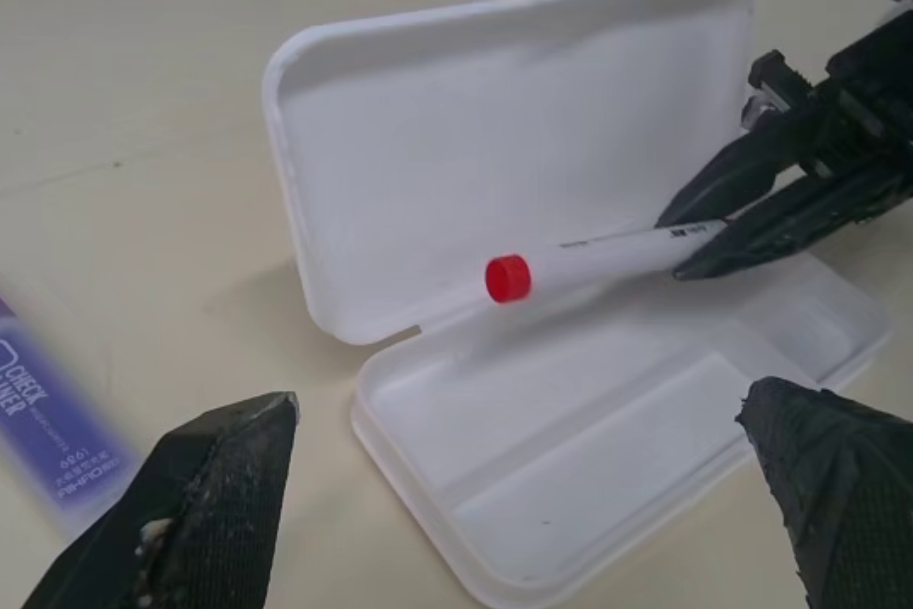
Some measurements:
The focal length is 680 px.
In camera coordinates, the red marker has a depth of 215 mm.
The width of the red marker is 13 mm.
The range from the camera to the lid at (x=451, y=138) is 208 mm.
